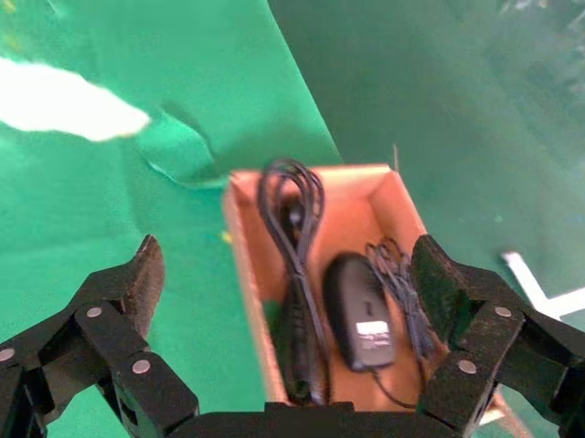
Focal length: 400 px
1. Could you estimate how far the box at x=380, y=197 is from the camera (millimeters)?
453
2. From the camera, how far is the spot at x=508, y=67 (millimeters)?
2324
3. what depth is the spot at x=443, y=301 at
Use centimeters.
12.7
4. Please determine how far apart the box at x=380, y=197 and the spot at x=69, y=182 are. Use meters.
0.318
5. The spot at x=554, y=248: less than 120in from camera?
Yep.
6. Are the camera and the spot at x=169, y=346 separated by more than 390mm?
Nope.
